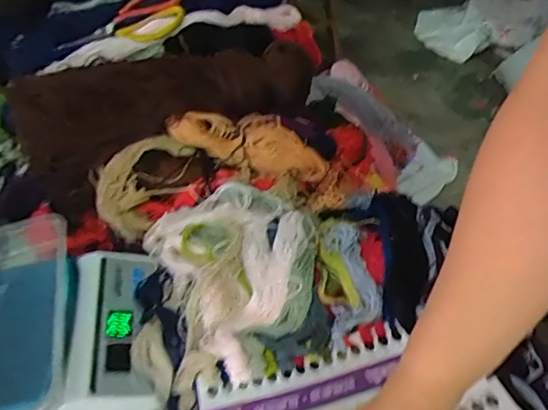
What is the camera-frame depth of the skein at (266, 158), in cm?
67.6
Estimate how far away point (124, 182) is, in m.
0.619
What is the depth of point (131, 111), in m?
0.625
